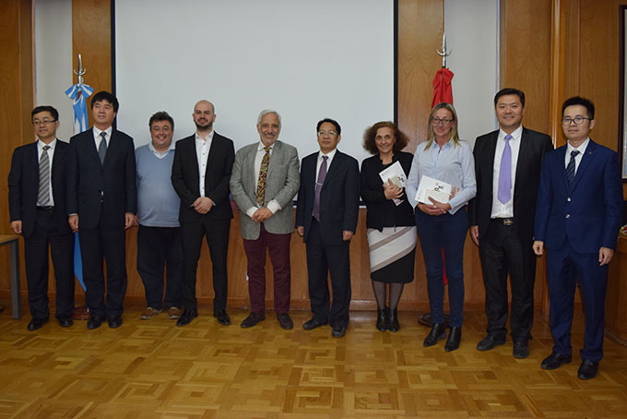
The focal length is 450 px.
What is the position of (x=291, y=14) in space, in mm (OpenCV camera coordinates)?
(-200, -1798, 4148)

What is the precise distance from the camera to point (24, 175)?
354cm

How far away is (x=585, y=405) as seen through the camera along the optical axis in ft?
7.50

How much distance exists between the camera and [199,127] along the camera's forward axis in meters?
3.62

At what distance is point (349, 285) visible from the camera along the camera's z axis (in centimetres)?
352

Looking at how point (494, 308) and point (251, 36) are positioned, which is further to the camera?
point (251, 36)

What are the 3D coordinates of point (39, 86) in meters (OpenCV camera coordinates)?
(-2.73, -1.22, 4.48)

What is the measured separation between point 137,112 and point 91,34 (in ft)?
2.84

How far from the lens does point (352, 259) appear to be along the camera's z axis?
13.7 ft

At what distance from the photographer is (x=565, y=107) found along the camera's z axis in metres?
2.63

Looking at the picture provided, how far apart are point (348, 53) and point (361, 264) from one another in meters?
1.94

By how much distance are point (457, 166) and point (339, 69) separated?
5.35 ft

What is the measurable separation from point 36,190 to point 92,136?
23.7 inches

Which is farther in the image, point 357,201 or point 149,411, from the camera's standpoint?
point 357,201

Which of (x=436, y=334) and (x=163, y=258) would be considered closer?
(x=436, y=334)

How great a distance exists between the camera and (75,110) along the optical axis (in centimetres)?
400

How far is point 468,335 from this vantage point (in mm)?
3387

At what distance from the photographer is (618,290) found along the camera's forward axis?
10.7 feet

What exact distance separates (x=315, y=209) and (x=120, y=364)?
1687mm

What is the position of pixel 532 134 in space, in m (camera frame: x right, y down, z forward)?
(1.42, -0.49, 2.92)

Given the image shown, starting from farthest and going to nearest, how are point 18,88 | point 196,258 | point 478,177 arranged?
point 18,88, point 196,258, point 478,177

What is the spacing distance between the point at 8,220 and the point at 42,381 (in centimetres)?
244

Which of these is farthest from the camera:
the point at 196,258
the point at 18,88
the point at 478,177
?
the point at 18,88
